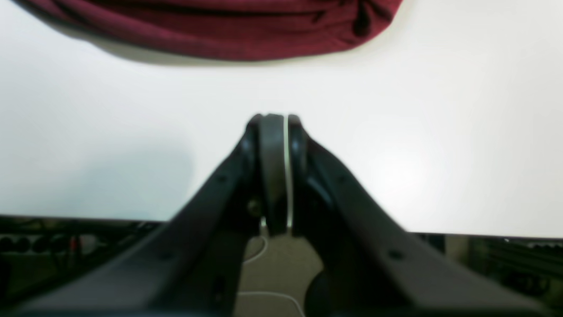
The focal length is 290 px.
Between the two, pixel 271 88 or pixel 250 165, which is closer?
pixel 250 165

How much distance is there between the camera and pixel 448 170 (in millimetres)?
188

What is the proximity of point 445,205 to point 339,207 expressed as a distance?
0.145 metres

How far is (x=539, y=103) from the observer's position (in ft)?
0.672

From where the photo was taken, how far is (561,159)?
0.202 m

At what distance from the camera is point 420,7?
0.649 feet

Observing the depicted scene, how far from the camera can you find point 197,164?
0.163 metres

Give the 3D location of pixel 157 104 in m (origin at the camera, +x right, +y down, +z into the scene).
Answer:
(-0.070, -0.030, 0.163)

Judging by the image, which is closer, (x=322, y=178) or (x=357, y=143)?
(x=322, y=178)

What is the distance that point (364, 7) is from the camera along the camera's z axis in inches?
7.15

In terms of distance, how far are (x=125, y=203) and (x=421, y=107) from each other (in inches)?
7.40

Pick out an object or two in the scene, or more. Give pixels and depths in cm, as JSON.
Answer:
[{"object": "table", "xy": [473, 125], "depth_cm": 19.4}, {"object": "bunched shirt", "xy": [220, 14], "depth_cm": 17.0}]

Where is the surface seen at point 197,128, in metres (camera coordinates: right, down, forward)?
(-0.048, -0.017, 0.165)

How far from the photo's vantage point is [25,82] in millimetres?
153

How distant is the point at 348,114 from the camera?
0.593 feet

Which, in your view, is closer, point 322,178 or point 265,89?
point 322,178

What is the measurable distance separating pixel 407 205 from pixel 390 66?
90 mm

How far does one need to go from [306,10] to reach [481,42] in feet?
0.429
